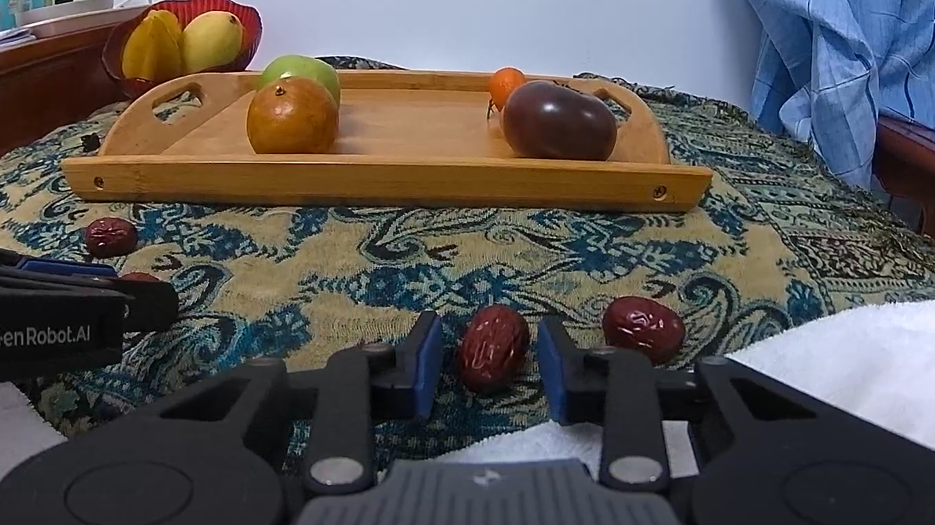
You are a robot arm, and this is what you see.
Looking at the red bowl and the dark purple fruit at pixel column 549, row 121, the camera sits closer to the dark purple fruit.
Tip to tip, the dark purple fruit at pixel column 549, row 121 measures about 6 cm.
